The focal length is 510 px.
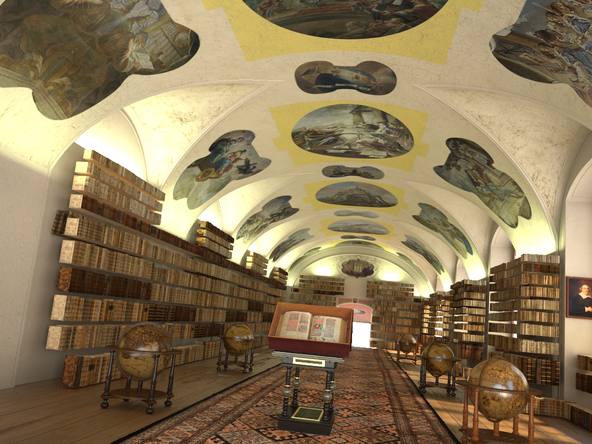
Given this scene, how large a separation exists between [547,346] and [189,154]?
34.6 ft

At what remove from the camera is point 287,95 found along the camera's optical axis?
13225 millimetres

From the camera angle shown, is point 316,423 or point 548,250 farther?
point 548,250

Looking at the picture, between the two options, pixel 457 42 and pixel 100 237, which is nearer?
pixel 457 42

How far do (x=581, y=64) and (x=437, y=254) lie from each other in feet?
67.5

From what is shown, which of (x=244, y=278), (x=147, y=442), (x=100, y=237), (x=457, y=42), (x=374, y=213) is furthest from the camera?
(x=374, y=213)

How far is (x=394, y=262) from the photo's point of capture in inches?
1520

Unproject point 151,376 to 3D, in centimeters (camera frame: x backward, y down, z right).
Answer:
(-867, 243, -244)

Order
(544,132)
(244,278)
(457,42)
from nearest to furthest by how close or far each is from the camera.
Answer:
(457,42) → (544,132) → (244,278)

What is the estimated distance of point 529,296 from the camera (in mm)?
13283

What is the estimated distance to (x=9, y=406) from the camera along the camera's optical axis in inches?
312

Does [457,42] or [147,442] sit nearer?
[147,442]

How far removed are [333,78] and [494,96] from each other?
12.1 ft

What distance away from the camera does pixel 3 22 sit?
7.53m

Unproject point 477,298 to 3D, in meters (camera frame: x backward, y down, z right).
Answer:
(-20.32, 2.63, 7.21)

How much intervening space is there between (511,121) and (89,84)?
9336 mm

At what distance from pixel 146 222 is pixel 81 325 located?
3.78 m

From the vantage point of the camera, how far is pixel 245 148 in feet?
52.4

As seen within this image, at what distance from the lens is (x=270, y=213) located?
78.7ft

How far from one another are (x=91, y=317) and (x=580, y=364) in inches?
438

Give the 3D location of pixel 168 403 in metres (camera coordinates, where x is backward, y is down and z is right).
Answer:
(-8.99, 3.00, -2.24)

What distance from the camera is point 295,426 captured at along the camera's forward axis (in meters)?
7.85

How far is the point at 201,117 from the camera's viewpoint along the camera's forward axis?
13492 millimetres
